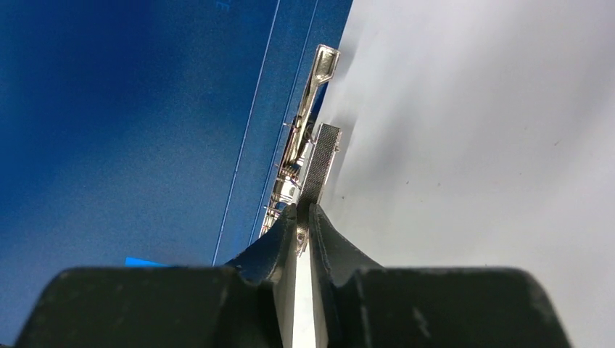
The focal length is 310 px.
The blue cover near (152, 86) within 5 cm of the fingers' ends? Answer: No.
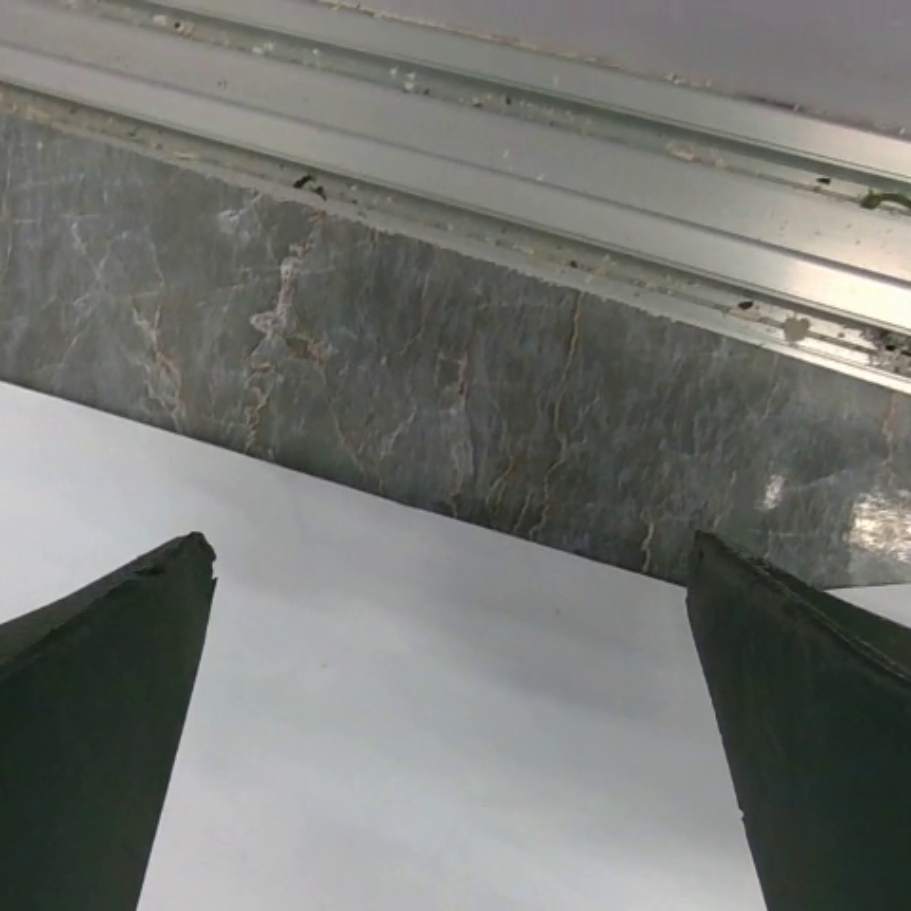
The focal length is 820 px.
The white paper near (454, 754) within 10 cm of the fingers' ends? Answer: Yes.
